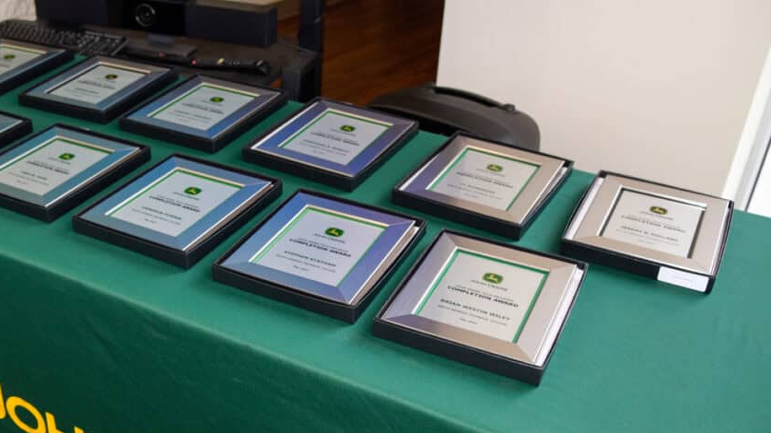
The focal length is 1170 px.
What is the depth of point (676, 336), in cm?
164.0
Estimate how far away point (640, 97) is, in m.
2.877
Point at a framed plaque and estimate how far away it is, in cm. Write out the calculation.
Pixel: (484, 304)
Opposite edges: (385, 304), (572, 304)
Span in pixels = 572 - 385 = 187 px
True span ≈ 26.4 cm
Depth = focal length × true span / span in pixels = 1170 × 26.4 / 187 = 165.2 cm
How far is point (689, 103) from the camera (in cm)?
280.9
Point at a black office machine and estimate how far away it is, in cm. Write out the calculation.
Pixel: (461, 115)
Opposite edges: (376, 99), (538, 132)
Span in pixels = √((538 - 376)² + (132 - 99)²) = 165 px
True span ≈ 36.9 cm
Depth = focal length × true span / span in pixels = 1170 × 36.9 / 165 = 261.7 cm
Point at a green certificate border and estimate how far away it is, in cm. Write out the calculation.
Pixel: (163, 181)
Opposite edges: (103, 214), (243, 184)
Span in pixels = √((243 - 103)² + (214 - 184)²) = 143 px
True span ≈ 22.5 cm
Depth = focal length × true span / span in pixels = 1170 × 22.5 / 143 = 184.1 cm
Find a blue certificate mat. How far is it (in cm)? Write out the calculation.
Pixel: (179, 209)
Opposite edges: (75, 228), (278, 189)
Span in pixels = √((278 - 75)² + (228 - 189)²) = 207 px
True span ≈ 32.9 cm
Depth = focal length × true span / span in pixels = 1170 × 32.9 / 207 = 186.0 cm
